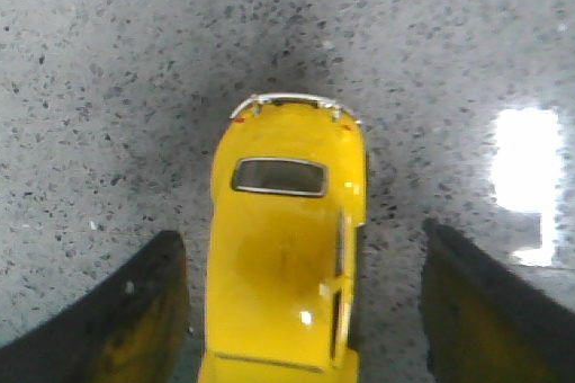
Query: gripper axis vs the yellow beetle at (x=280, y=368): inside 1cm?
Result: no
